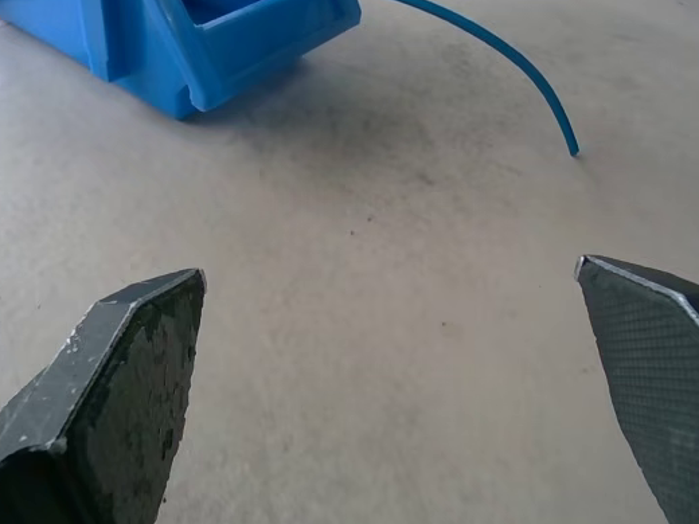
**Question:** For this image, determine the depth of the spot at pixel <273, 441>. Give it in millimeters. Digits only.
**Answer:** 144

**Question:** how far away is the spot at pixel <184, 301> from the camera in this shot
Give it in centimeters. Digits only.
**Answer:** 9.0

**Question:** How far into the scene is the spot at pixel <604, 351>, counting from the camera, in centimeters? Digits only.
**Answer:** 9.4

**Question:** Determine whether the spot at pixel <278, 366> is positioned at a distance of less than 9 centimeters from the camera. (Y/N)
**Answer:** N.

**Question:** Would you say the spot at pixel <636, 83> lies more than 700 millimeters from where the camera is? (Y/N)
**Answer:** N.

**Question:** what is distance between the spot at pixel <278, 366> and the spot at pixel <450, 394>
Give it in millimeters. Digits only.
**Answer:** 53

